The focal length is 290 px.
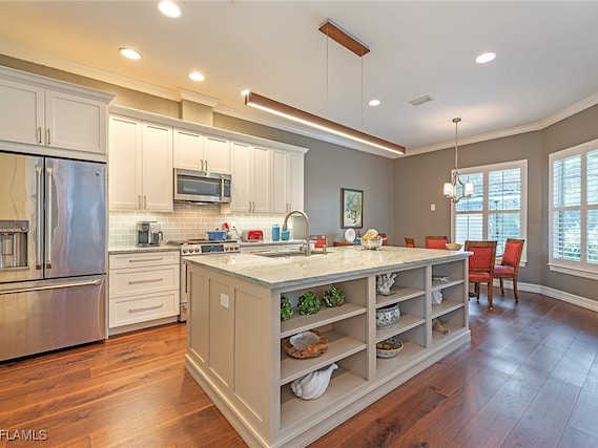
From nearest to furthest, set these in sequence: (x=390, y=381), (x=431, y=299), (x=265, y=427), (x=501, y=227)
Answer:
(x=265, y=427)
(x=390, y=381)
(x=431, y=299)
(x=501, y=227)

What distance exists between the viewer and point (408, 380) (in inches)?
85.9

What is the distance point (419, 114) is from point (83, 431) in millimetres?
5160

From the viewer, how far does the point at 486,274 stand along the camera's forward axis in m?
4.12

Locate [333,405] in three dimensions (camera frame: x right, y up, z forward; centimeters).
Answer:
(21, -109, 171)

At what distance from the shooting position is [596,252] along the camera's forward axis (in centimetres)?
376

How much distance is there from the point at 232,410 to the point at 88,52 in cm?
361

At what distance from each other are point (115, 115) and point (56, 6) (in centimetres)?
105

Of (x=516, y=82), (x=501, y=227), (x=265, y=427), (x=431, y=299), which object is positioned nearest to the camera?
(x=265, y=427)

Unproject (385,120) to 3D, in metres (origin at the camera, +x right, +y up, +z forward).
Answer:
(1.47, 1.76, 4.79)

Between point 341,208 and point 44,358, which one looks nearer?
point 44,358

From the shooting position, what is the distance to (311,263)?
79.3 inches

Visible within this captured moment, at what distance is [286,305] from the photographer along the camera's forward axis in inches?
67.7

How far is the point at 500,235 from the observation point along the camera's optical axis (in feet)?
17.2

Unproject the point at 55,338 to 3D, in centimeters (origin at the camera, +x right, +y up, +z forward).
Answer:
(-223, -105, 275)

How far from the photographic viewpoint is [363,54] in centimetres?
286

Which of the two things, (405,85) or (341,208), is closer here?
(405,85)

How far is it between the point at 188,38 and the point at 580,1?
3.28 m

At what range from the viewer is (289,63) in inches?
124

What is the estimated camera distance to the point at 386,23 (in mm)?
2472

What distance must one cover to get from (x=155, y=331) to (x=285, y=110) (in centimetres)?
278

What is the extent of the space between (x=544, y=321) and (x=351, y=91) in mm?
3749

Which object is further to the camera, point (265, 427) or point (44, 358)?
point (44, 358)
